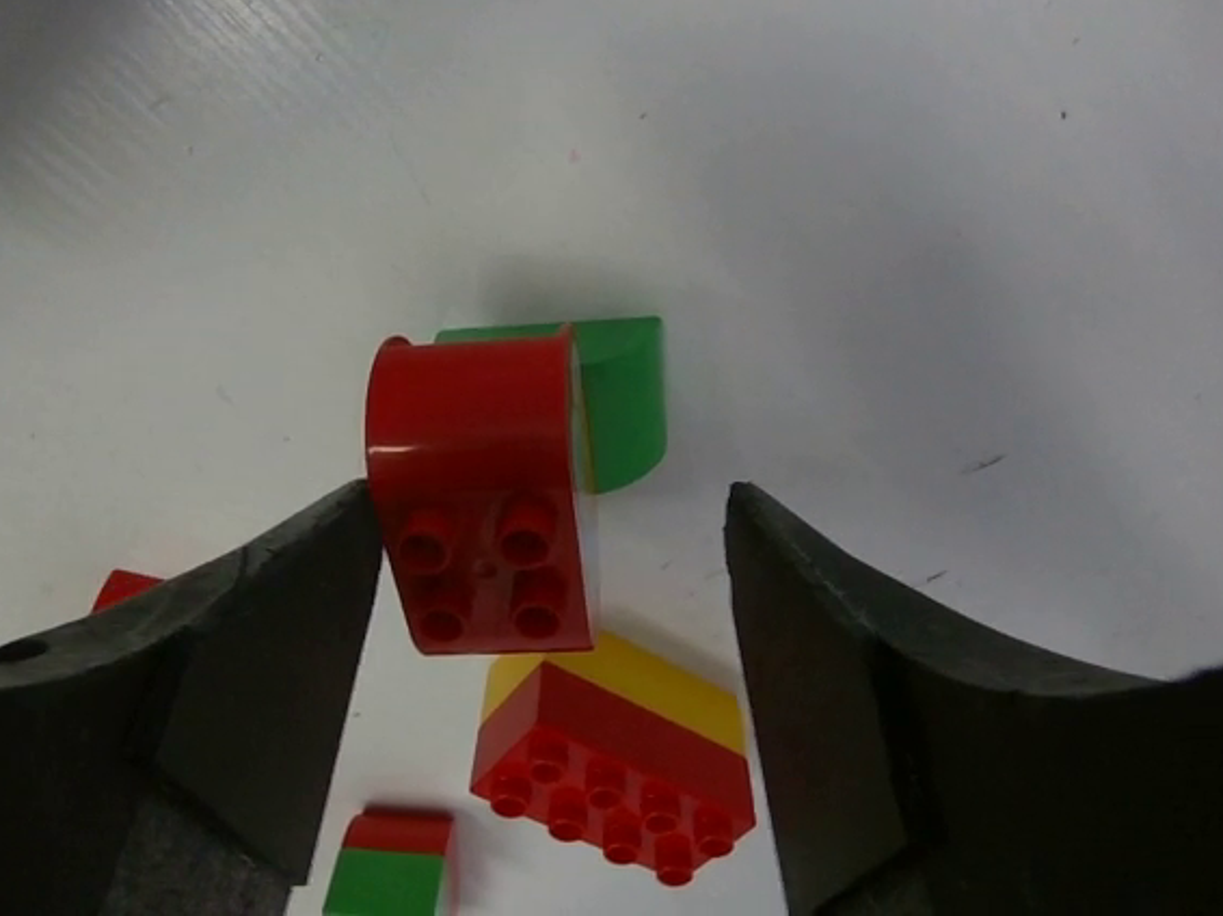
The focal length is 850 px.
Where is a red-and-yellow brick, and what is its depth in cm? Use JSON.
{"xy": [621, 744], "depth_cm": 19.9}
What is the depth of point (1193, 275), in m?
0.166
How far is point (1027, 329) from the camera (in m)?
0.173
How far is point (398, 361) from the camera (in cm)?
13.7
